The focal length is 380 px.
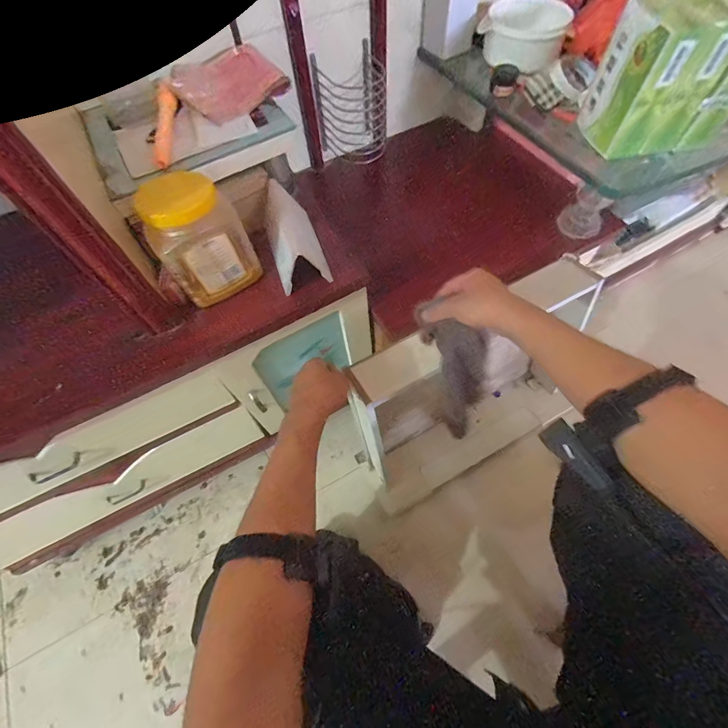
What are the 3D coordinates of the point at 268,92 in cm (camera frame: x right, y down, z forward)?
(-13.6, -38.7, 54.1)

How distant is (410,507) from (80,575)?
686 millimetres

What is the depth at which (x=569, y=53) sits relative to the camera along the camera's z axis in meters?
0.67

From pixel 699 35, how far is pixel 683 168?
207 mm

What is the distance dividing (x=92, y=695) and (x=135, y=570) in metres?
0.20

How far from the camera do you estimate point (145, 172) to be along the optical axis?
1.670 feet

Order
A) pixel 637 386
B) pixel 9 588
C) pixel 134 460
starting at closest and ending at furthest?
pixel 637 386
pixel 134 460
pixel 9 588

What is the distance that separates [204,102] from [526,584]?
99.2 centimetres

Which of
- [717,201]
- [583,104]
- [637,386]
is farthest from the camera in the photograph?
[717,201]

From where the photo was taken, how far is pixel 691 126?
0.56m

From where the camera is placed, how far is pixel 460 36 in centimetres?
73.0

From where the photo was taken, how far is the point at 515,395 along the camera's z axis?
91.9cm

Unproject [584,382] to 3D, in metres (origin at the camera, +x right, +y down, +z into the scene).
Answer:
(0.207, 0.017, 0.357)

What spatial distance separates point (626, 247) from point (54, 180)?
1.18 metres

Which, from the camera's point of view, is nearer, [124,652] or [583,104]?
[583,104]

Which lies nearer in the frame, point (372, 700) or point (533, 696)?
point (372, 700)

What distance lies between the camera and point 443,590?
718 mm

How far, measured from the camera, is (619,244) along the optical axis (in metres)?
0.97

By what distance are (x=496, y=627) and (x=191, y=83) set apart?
1020 mm

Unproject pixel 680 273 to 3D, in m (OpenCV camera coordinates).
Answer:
(0.980, -0.281, 1.177)

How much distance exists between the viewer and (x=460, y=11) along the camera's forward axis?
0.70 meters

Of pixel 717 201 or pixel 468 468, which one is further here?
pixel 717 201

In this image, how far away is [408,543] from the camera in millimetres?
750
